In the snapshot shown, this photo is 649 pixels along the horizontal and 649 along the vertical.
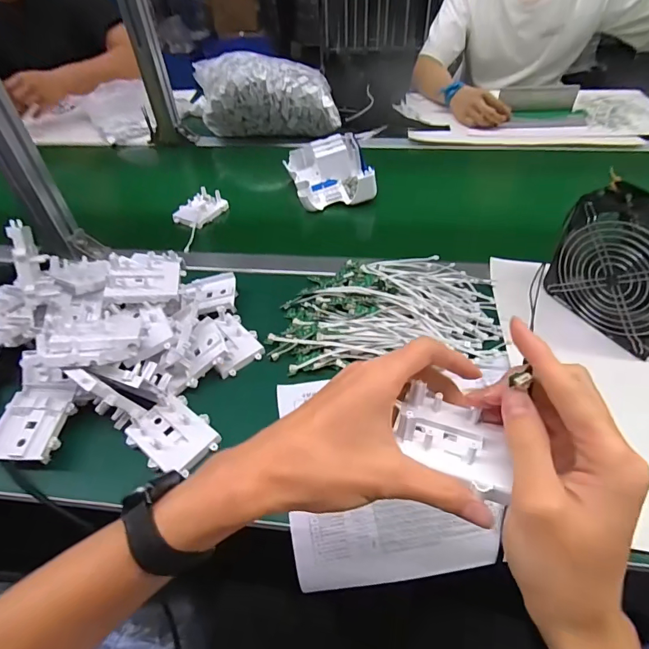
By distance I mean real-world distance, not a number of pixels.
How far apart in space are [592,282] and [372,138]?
0.591 meters

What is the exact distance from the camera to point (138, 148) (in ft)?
3.154

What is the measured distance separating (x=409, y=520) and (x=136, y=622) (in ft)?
1.102

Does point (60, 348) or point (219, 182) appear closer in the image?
point (60, 348)

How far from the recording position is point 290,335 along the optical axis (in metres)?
0.517

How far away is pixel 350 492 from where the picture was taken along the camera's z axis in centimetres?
21.6

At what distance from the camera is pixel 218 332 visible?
50.2 cm

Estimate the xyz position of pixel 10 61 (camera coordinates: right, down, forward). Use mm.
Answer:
(-747, -626, 995)

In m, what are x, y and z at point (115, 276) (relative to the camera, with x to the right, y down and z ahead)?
(-0.245, -0.057, 0.492)

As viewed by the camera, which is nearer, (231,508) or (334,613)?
(231,508)

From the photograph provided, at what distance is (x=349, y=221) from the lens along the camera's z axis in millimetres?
746

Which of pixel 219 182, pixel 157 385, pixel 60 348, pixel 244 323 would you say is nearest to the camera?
pixel 60 348

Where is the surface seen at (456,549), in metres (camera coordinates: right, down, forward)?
(0.111, 0.189, 0.352)

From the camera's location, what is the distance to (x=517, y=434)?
0.220m

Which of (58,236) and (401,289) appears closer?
(401,289)

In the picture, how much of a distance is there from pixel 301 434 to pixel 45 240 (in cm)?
55.9

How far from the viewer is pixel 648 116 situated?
36.00 inches

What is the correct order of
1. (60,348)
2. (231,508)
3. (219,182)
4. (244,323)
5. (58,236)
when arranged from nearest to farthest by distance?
(231,508) → (60,348) → (244,323) → (58,236) → (219,182)

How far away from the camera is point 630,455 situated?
197 mm

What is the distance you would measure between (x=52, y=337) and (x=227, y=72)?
70.3 centimetres

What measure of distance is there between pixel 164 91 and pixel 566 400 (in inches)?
36.87

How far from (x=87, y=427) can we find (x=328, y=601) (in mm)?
350

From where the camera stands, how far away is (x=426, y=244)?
0.769 meters
